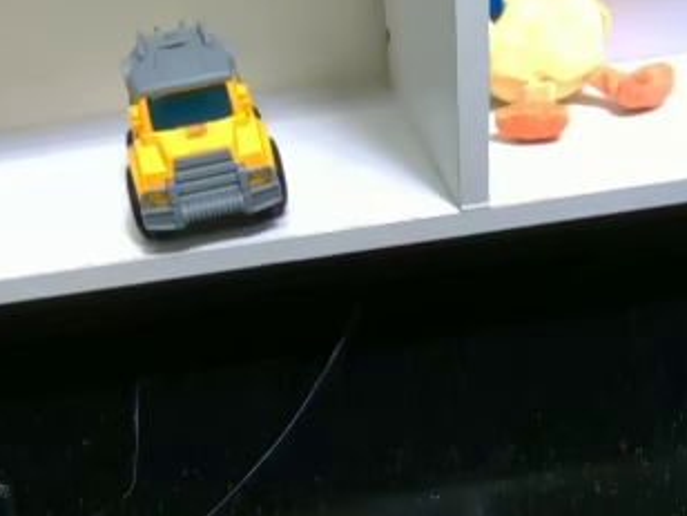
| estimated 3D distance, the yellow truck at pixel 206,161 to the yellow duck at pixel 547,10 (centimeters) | 18.1 |
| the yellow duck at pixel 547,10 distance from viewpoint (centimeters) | 33.8 |
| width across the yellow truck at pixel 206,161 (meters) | 0.055 |
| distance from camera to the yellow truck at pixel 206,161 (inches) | 11.2 |
